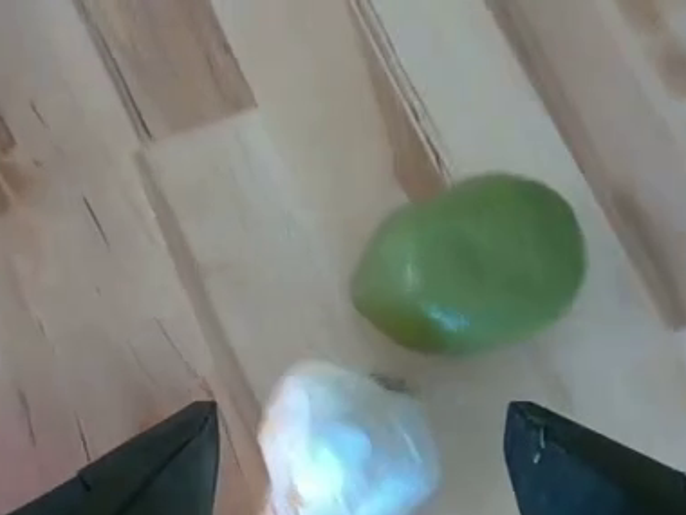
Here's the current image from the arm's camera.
Question: What is the depth gap between the gripper fingertips and the green fruit, along the approach direction only?
a) 18 millimetres
b) 37 millimetres
c) 73 millimetres
Answer: b

Question: Shift the hand to face the green fruit: how much over and up or down?
a) right by 26 millimetres, then up by 22 millimetres
b) left by 26 millimetres, then down by 22 millimetres
c) right by 26 millimetres, then down by 22 millimetres
d) left by 26 millimetres, then up by 22 millimetres
Answer: a

